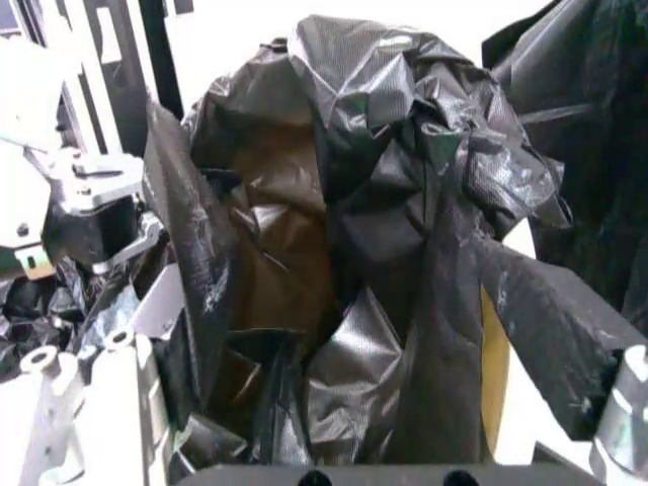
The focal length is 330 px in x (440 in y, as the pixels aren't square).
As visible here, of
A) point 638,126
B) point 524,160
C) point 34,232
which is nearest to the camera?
point 524,160

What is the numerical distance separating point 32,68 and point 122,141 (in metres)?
0.910

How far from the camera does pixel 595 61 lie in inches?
11.17

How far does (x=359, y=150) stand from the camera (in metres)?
0.179

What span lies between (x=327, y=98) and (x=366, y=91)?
0.021 meters

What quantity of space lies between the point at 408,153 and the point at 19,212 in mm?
214

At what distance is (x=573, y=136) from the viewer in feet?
1.001

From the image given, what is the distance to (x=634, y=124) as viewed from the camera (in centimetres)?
27.6

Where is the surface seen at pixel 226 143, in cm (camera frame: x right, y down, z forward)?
(-6.9, -5.7, 24.2)

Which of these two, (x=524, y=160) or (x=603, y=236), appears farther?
(x=603, y=236)

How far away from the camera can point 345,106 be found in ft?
0.561

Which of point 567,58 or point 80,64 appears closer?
point 567,58

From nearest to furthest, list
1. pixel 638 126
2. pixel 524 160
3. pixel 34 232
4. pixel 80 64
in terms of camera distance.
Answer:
pixel 524 160 → pixel 34 232 → pixel 638 126 → pixel 80 64

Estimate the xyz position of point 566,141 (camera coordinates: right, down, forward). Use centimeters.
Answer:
(23.7, -7.5, 30.9)

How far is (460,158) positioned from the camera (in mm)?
100

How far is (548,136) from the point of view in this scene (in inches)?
12.36

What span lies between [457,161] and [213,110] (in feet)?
0.594

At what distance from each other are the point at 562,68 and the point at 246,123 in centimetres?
28.7

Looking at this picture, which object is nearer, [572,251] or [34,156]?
[34,156]

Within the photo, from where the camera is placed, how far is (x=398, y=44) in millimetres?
166

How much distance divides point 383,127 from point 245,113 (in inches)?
4.07

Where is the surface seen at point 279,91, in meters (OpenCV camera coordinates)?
(-0.026, -0.076, 0.216)

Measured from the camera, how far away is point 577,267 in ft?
1.102
